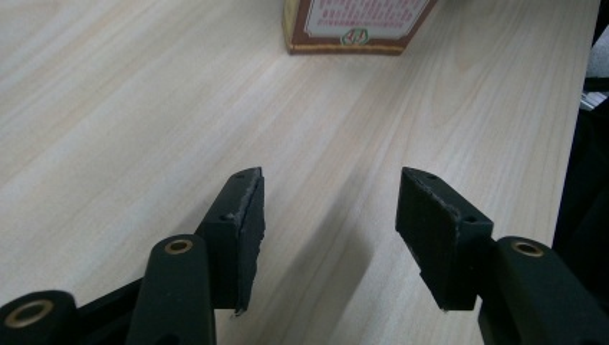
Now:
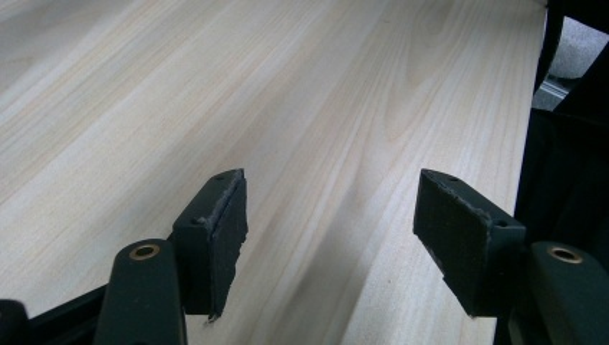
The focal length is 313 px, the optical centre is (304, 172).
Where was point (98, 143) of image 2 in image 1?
[129, 105]
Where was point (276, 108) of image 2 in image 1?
[319, 82]
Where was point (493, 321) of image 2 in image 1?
hidden
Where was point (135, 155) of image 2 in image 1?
[170, 122]
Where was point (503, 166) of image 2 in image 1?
[549, 163]
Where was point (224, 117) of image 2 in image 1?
[265, 87]
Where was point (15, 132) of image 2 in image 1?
[39, 86]
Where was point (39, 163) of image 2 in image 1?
[66, 122]
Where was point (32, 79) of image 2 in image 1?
[56, 28]
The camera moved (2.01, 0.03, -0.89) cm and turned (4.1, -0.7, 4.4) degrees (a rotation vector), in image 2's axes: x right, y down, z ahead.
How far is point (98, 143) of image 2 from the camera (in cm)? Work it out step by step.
In image 1: (129, 105)
Lens distortion: small
Without the rotation = (129, 105) rotated by (-4.1, 0.7, -4.4) degrees = (132, 142)
Disparity in x = 132 − 98 = 34 px
Pixels from centre = 132 − 304 = -172 px
Depth = (focal length × move right − pixels from centre × move ahead) ÷ disparity = (313 × 2.01 − (-172) × (-0.89)) ÷ 34 = (629.13 − 153.08) ÷ 34 = 476.05 ÷ 34 = 14.0 cm
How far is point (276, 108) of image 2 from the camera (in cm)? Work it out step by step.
In image 1: (319, 82)
Lens distortion: small
Without the rotation = (319, 82) rotated by (-4.1, 0.7, -4.4) degrees = (317, 105)
Disparity in x = 317 − 276 = 41 px
Pixels from centre = 317 − 304 = 13 px
Depth = (focal length × move right − pixels from centre × move ahead) ÷ disparity = (313 × 2.01 − 13 × (-0.89)) ÷ 41 = (629.13 − (-11.57)) ÷ 41 = 640.7 ÷ 41 = 15.6 cm
